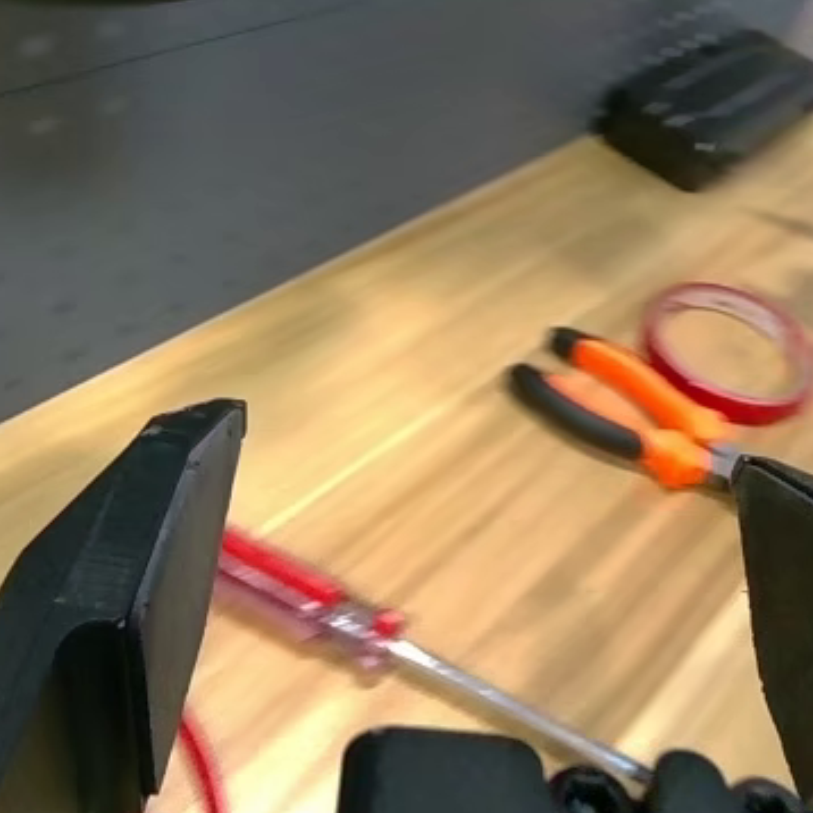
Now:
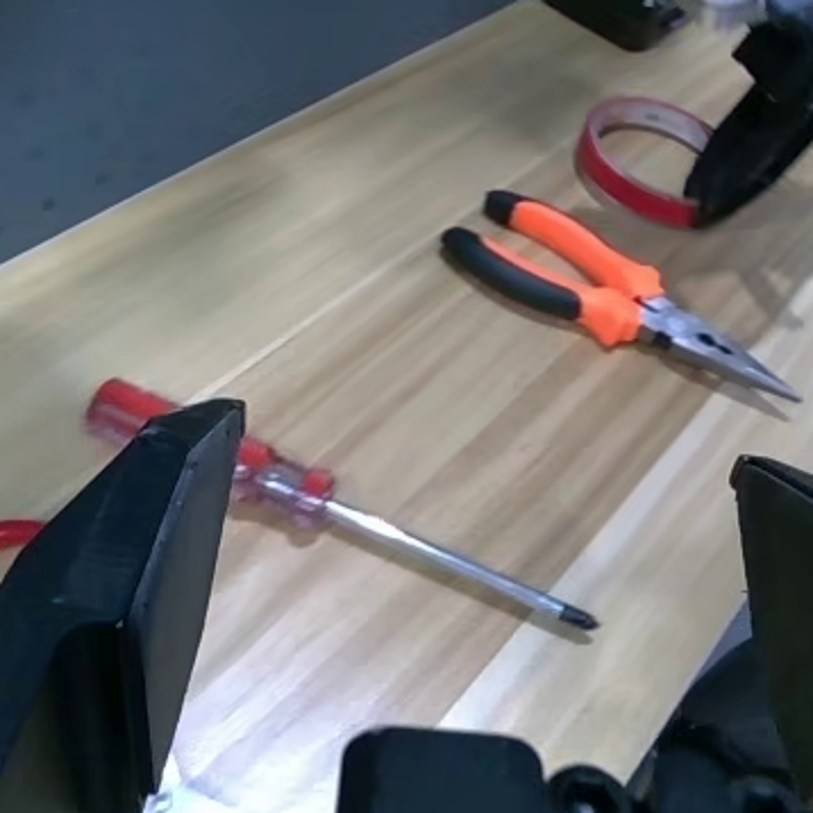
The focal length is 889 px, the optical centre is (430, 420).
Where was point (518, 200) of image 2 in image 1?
[581, 338]
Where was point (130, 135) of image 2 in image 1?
[214, 266]
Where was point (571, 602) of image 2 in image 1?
[639, 760]
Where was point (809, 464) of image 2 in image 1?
out of view
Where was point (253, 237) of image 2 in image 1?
[322, 365]
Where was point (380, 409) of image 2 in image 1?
[445, 546]
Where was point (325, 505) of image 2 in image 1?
[391, 647]
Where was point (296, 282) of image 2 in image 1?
[364, 412]
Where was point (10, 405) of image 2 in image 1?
hidden
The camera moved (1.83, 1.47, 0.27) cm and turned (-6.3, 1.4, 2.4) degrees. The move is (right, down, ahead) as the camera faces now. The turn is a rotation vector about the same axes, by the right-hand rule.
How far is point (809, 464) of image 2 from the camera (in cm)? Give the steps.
In image 1: out of view, so can't triangulate
Estimated depth ≈ 34.6 cm
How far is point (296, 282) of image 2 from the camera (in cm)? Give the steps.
In image 1: (364, 412)
Lens distortion: small
Corrected for the turn = (364, 412) rotated by (6.3, -1.4, -2.4) degrees = (339, 317)
Parallax in x = 339 - 296 = 43 px
Pixels from centre = 339 - 430 = -91 px
Depth = (focal length · move right - pixels from centre · move ahead) / parallax = (889 · 1.83 - (-91) · 0.27) / 43 = (1626.87 - (-24.57)) / 43 = 1651.44 / 43 = 38.4 cm
